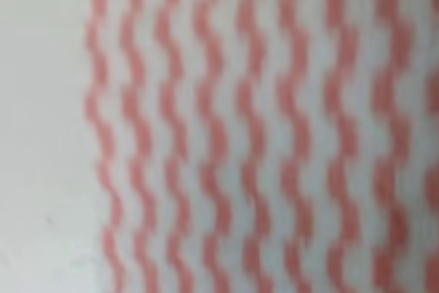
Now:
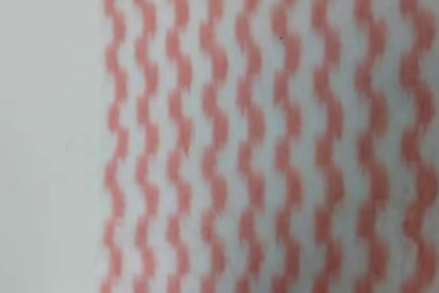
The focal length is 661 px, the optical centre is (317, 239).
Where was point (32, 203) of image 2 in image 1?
[8, 10]
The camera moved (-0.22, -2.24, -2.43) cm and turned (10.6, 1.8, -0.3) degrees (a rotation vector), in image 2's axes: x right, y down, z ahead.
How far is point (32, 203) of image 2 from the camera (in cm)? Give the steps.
Match in image 1: (8, 10)
Lens distortion: small
With the camera's turn undone = (8, 10) rotated by (-10.6, -1.8, 0.3) degrees = (-2, 136)
Parallax in y = 136 - 203 = -67 px
Pixels from centre = 136 - 239 = -103 px
Depth = (focal length * move down - pixels from centre * move ahead) / parallax = (661 * (-2.24) - (-103) * (-2.43)) / (-67) = (-1480.64 - 250.29) / (-67) = -1730.93 / (-67) = 25.8 cm
